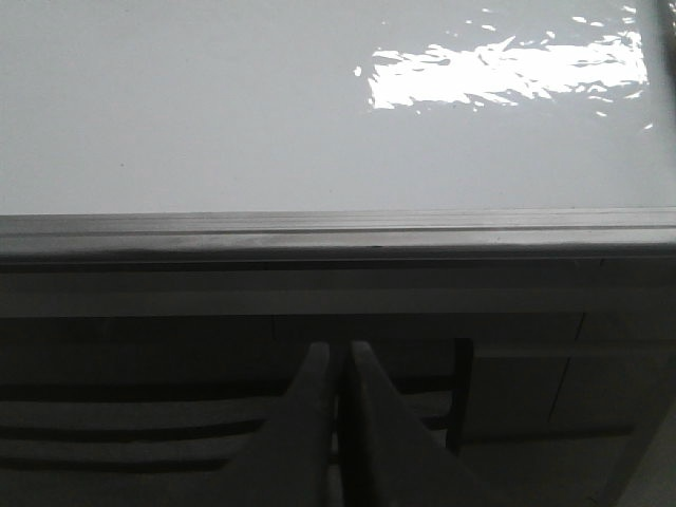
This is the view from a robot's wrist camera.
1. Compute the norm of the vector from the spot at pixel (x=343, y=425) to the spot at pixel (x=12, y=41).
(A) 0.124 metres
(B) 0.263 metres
(B) 0.263 metres
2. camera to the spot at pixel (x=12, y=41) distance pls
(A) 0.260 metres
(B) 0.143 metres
(A) 0.260 metres
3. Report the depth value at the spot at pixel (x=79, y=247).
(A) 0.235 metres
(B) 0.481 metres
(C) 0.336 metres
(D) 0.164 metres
(A) 0.235 metres
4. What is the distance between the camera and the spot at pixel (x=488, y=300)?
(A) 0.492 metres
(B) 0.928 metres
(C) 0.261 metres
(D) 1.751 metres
(C) 0.261 metres
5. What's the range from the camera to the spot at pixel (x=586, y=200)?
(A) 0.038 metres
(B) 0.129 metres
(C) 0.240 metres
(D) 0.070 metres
(C) 0.240 metres
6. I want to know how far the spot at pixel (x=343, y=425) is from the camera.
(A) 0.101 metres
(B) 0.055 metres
(A) 0.101 metres
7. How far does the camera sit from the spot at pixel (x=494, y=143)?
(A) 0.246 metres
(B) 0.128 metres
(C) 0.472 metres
(A) 0.246 metres
